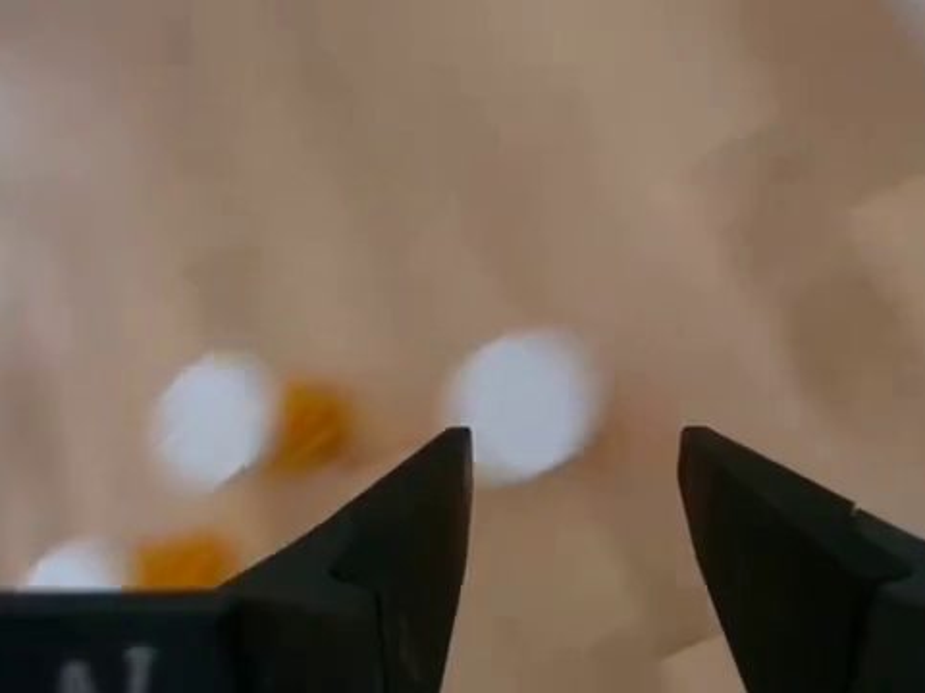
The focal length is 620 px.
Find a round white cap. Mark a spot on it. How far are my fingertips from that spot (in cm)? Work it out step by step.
Where the fingertips would meet: at (580, 447), depth ≈ 10.9 cm
Round white cap: at (83, 566), depth ≈ 22.5 cm
Ahead = object depth - fingertip depth = 22.5 - 10.9 = 11.6 cm
Right of the fingertips ≈ -17.1 cm
Down from the fingertips ≈ 6.4 cm
Distance = √(ahead² + right² + down²) = √(11.6² + (-17.1)² + 6.4²) = 21.6 cm
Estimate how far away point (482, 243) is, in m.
0.28
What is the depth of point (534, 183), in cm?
27.5
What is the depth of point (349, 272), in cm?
29.0
